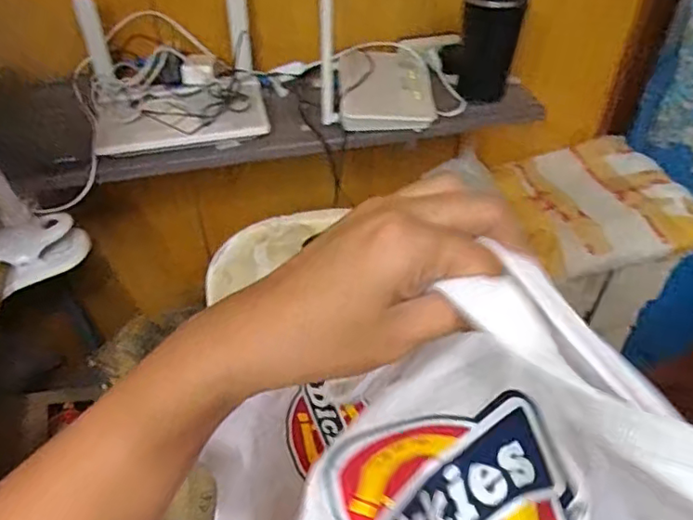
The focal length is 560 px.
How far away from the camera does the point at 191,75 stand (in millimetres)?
803

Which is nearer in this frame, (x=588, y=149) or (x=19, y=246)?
(x=19, y=246)

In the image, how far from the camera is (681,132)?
1.171 meters

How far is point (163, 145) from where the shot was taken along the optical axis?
28.38 inches

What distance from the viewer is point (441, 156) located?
1068 mm

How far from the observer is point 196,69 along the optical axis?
0.802m

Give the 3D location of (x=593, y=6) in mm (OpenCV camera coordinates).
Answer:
(400, -411, 976)

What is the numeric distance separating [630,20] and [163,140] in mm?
820

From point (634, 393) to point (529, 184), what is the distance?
0.898 metres

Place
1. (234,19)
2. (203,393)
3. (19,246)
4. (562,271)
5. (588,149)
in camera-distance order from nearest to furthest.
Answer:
(203,393)
(19,246)
(234,19)
(562,271)
(588,149)

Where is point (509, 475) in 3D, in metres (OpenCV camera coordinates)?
(0.075, 0.100, 0.260)

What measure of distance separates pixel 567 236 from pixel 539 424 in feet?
2.570

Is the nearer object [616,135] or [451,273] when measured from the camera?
[451,273]

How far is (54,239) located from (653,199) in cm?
97.7

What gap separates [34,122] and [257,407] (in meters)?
0.483

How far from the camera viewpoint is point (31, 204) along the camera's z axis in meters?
0.730

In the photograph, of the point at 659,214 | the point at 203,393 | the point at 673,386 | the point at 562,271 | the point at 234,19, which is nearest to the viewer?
the point at 203,393

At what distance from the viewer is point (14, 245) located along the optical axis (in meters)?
0.713

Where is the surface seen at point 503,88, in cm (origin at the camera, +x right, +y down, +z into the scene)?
(22.1, -24.2, 83.5)

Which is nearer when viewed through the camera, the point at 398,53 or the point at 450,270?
the point at 450,270

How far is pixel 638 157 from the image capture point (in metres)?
1.099

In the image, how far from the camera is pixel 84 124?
0.772 m

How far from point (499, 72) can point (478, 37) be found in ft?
0.186
